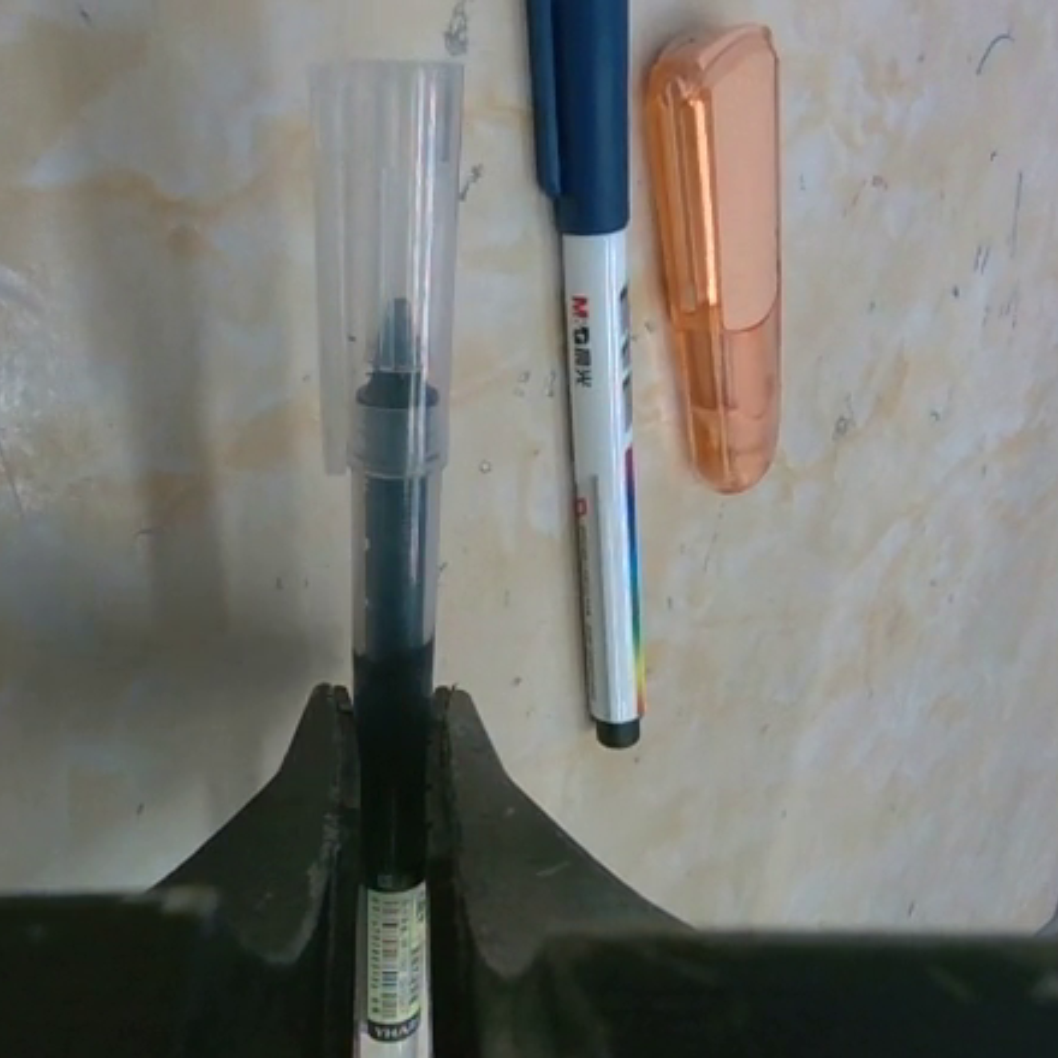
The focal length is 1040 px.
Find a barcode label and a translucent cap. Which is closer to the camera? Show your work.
Barcode label: at (393, 907), depth ≈ 13.3 cm
Translucent cap: at (385, 107), depth ≈ 10.2 cm
Depths: 10.2 < 13.3
Answer: translucent cap
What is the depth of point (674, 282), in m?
0.184
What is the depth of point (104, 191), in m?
0.115
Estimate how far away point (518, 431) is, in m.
0.173
